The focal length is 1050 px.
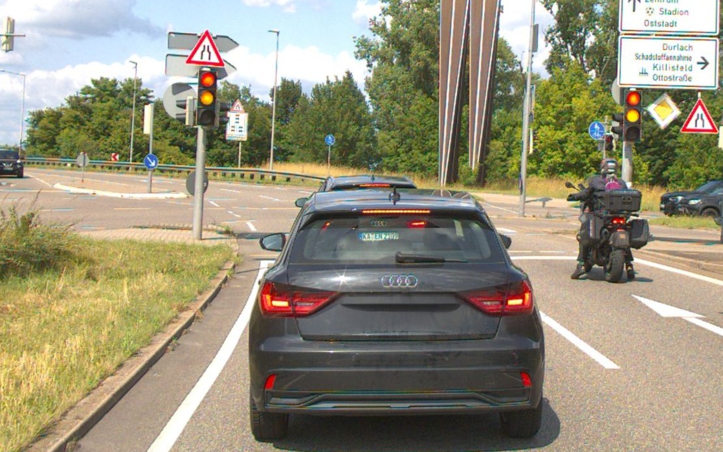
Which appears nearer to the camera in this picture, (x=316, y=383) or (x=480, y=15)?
(x=316, y=383)

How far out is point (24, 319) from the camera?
947 centimetres

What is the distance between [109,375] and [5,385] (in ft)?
2.86

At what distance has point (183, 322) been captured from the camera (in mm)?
10422

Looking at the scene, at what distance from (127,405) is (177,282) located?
19.1ft

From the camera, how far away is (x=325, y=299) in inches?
226

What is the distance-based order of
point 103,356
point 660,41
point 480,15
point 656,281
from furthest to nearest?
point 480,15, point 660,41, point 656,281, point 103,356

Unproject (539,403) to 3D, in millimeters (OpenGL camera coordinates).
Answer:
(970, -918, -5714)

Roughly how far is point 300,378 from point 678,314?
689 cm

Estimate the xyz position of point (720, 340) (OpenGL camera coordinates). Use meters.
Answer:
(3.41, -1.04, -9.86)

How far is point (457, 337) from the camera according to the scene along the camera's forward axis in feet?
18.7

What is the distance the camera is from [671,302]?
1246 centimetres

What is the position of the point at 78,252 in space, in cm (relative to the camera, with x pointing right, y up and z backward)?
(-395, -36, -1482)

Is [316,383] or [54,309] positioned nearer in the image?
[316,383]

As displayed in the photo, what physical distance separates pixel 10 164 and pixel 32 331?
55.9m

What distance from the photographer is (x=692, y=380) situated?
26.0 feet

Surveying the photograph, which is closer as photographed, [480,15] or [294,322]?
[294,322]

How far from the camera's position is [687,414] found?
680 cm

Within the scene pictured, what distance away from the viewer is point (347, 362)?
5.76 metres

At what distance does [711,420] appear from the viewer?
6695 mm

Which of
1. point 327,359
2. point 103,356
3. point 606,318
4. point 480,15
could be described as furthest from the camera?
point 480,15

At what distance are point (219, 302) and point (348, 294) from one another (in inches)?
282

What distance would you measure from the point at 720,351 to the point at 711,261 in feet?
26.8
